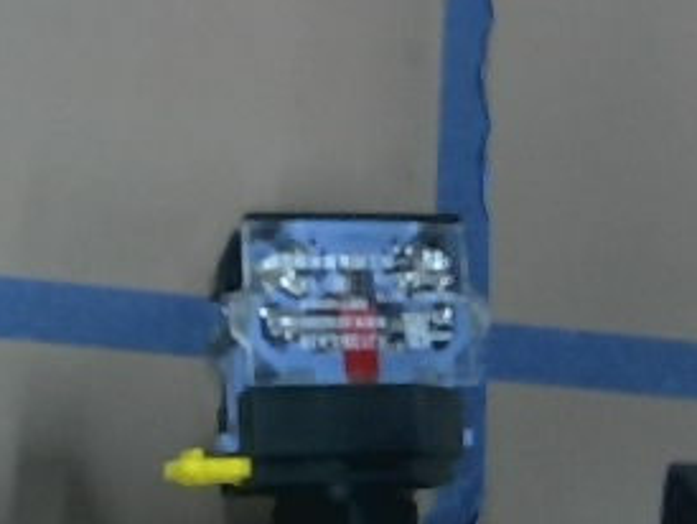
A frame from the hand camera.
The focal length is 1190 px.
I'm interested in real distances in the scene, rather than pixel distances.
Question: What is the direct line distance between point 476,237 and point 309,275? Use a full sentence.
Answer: Measured in 3D, the distance from point 476,237 to point 309,275 is 0.05 meters.

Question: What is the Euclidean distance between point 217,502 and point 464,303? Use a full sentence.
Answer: The straight-line distance between point 217,502 and point 464,303 is 0.05 meters.

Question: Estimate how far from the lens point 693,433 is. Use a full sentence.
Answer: Point 693,433 appears at a camera distance of 0.21 meters.

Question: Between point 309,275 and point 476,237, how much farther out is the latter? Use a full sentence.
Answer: Measured from the camera, point 476,237 sits behind point 309,275 by 0.04 meters.

